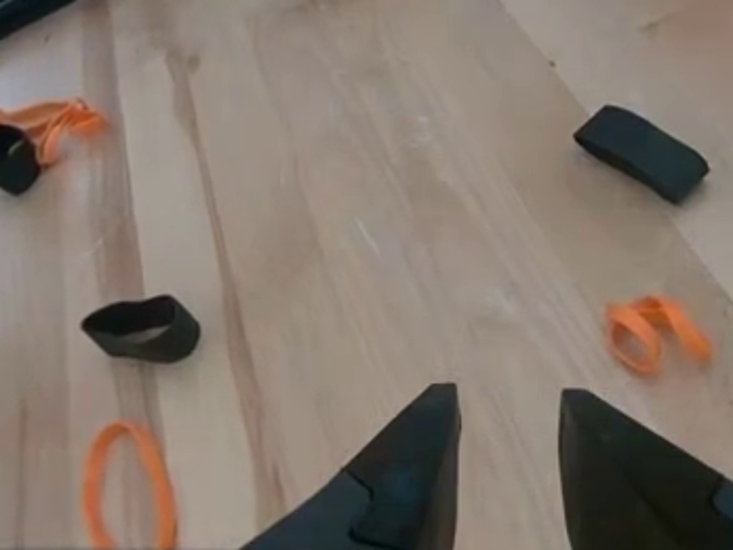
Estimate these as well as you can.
Does the point at 100,3 appear closer to the camera than the point at 222,138 in this picture? -> No
In terms of distance from the camera, by what margin does the point at 3,180 exceed the point at 698,55 in metres? -> Roughly 0.131 m
From the camera's viewpoint, is the point at 512,38 closer in than the point at 302,331? -> No
distance from camera to the point at 287,38 in metres? -> Roughly 0.434 m
how far apart the point at 698,55 and the point at 287,38
Report lengths in metres. -> Roughly 0.243 m
Tell me how far it is between the point at 222,138 and the point at 302,331. Report lengths in metres. -> Roughly 0.150 m
